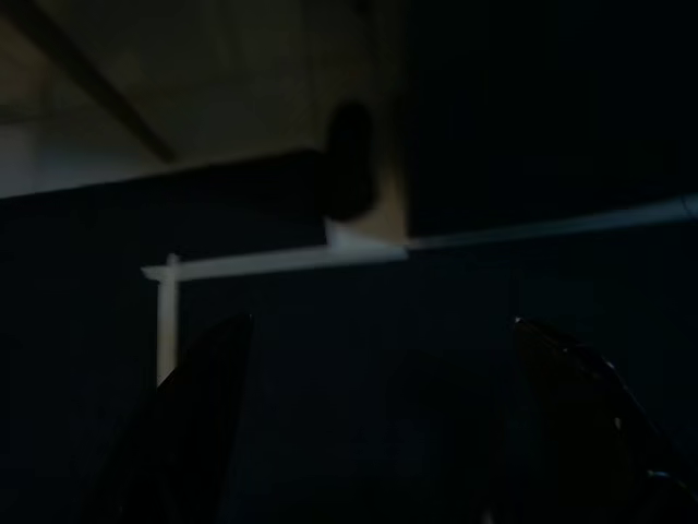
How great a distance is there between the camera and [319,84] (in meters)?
0.834

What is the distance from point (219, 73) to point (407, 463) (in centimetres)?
77.7

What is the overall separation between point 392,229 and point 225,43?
52.3 centimetres

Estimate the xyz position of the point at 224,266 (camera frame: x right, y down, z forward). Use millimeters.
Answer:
(-218, 9, 758)

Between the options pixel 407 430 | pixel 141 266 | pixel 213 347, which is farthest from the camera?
pixel 141 266

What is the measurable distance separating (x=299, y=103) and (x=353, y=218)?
0.849 feet

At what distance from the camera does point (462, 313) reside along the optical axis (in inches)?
26.79

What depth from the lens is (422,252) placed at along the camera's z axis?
711 millimetres

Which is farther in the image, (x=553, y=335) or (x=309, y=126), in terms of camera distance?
(x=309, y=126)

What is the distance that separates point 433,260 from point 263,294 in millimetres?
283

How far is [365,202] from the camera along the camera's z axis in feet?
2.459

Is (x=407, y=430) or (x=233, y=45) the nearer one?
(x=407, y=430)

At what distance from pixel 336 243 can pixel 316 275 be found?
0.203 ft

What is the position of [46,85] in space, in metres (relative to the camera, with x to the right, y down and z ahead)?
(-0.624, -0.359, 0.903)

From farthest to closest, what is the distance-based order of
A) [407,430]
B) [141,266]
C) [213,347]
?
[141,266] > [407,430] > [213,347]

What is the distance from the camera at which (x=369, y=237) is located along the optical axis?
0.735 m

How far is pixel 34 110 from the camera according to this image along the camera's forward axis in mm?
891

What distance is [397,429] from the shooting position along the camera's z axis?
2.168 feet

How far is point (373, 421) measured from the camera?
2.193 feet

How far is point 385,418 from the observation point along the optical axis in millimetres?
667

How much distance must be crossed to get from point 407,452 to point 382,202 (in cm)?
39.3

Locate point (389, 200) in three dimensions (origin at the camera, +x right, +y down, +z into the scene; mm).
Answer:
(63, -103, 749)

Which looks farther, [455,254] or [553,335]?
[455,254]
